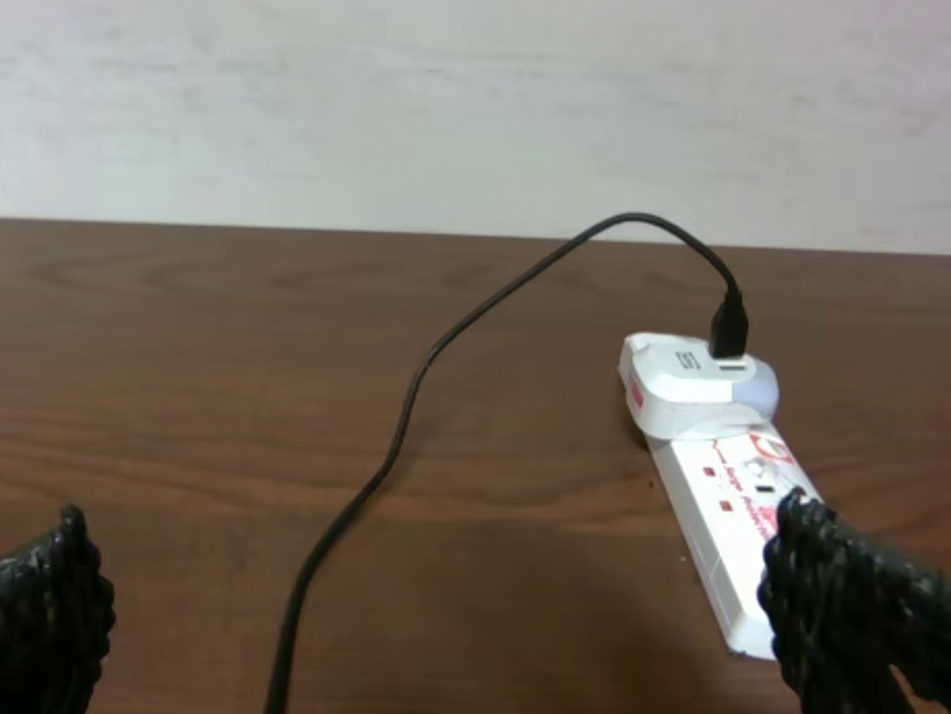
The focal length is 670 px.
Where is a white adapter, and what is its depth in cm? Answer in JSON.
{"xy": [701, 400], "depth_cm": 32.6}
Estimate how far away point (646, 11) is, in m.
0.519
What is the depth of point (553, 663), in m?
0.259
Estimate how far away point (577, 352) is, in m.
0.452
